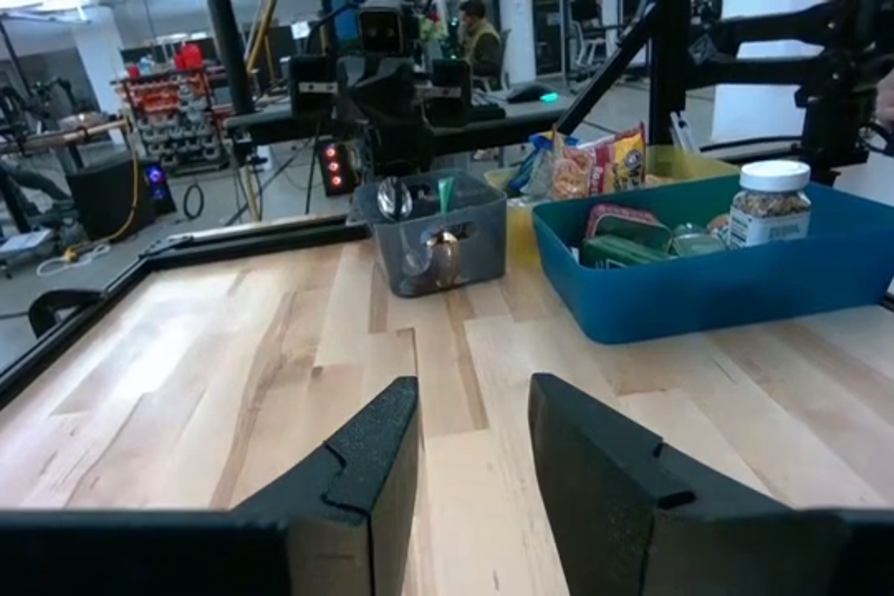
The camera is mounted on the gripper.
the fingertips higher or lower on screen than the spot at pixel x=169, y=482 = higher
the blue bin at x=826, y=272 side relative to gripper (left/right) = right
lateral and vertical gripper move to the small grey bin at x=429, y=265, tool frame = left 8 millimeters / down 91 millimeters
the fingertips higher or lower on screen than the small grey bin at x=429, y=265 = lower
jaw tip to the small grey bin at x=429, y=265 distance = 427 millimeters
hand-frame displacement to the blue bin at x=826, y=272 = right 287 millimeters / down 57 millimeters / forward 284 millimeters
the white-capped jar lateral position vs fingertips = right 249 millimeters
